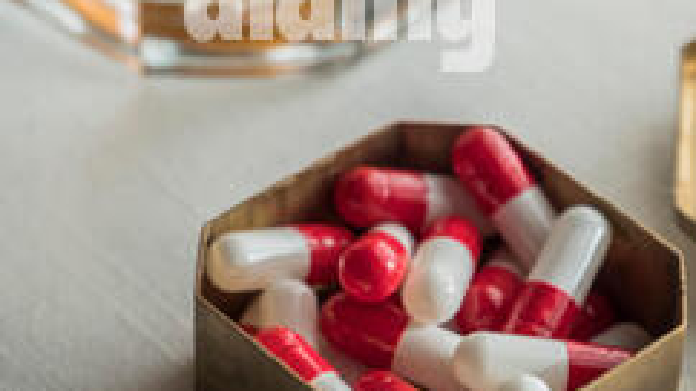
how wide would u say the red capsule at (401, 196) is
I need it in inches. 0.2
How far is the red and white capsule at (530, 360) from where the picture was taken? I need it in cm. 29.9
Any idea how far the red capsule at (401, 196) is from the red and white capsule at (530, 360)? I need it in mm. 29
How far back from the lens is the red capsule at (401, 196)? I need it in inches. 12.6
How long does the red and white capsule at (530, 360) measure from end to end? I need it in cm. 1.7
